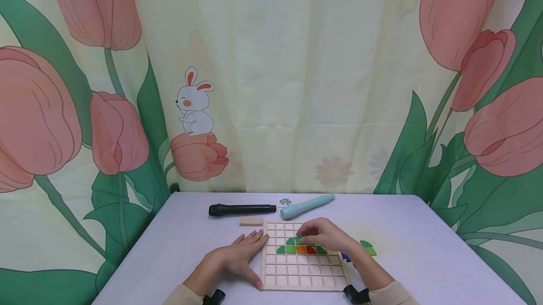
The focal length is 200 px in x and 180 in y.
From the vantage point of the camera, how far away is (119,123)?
0.59 meters

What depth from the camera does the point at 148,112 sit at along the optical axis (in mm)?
684

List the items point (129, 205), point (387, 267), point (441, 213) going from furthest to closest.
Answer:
point (441, 213) > point (129, 205) > point (387, 267)

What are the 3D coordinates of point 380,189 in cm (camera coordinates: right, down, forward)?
(45.7, 16.8, 81.0)

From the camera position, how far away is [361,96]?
634 millimetres

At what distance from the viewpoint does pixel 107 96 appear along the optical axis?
1.803 ft

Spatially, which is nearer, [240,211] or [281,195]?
[240,211]

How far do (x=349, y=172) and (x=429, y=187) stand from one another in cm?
34.1

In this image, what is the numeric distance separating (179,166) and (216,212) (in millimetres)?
248

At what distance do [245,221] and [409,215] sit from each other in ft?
1.88

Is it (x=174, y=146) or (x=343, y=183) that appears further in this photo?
(x=343, y=183)

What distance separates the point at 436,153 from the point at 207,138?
0.87m

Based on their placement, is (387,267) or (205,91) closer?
(387,267)

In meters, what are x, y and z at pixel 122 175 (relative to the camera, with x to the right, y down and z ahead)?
(-0.452, 0.079, 0.610)

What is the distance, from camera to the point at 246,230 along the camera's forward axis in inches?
25.29

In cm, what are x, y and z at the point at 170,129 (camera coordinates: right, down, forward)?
(-34.2, -8.9, 68.6)

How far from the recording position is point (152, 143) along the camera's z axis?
0.71 meters

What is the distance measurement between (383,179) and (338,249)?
447 millimetres

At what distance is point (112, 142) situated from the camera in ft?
1.90

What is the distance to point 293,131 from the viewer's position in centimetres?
68.3

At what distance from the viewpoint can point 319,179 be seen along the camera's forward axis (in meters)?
0.79

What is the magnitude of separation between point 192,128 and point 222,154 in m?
0.15

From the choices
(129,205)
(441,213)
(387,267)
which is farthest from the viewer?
(441,213)
